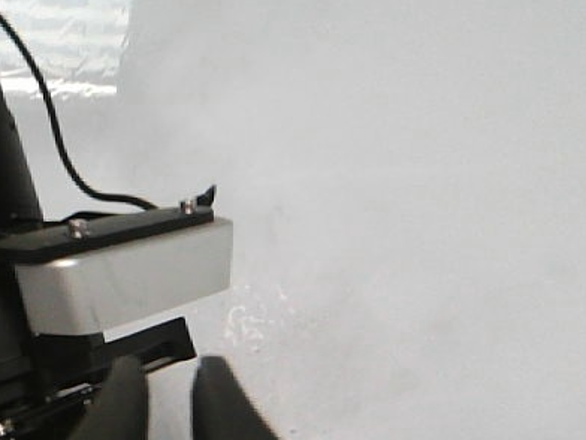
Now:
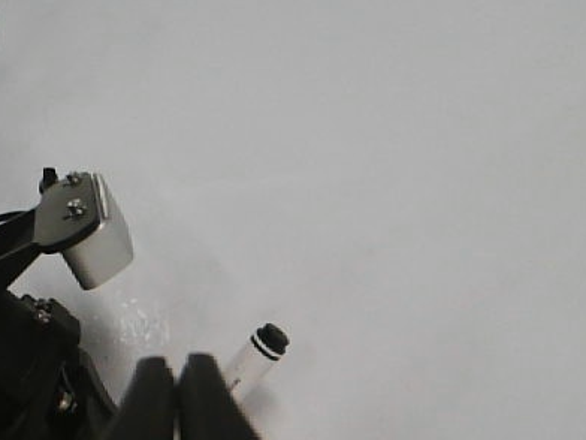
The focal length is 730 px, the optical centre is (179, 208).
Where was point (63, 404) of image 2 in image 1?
moved
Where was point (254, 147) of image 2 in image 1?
[428, 145]
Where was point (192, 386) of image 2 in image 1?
on the gripper
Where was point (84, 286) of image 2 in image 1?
moved
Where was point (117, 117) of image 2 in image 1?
[278, 102]
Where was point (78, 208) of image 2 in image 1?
moved
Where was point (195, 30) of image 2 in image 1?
[366, 15]
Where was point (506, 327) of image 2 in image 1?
out of view
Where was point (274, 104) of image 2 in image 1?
[452, 100]
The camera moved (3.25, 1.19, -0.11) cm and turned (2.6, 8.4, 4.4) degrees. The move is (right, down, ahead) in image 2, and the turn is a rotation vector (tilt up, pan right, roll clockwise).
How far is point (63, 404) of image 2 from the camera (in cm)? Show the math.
Same point in image 1: it moved, so can't triangulate
Depth ≈ 30.0 cm
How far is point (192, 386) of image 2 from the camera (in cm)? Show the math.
Same point in image 1: it moves with the camera, so can't triangulate
Depth ≈ 9.9 cm
